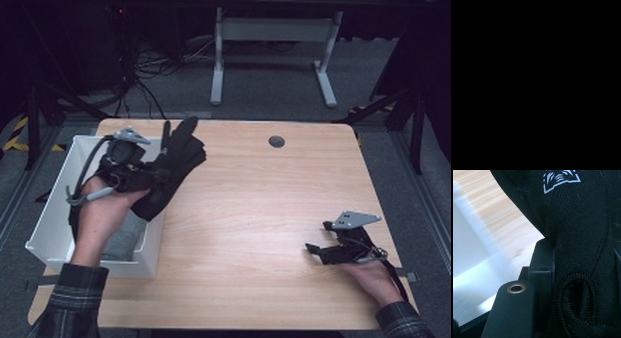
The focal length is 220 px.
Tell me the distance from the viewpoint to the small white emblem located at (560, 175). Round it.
4 inches
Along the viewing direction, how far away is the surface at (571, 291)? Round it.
3 inches
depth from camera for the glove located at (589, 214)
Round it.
4 inches
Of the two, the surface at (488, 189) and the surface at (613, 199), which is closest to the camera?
the surface at (613, 199)
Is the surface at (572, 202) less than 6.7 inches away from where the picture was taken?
yep
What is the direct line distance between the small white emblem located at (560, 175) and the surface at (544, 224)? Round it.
1 inch
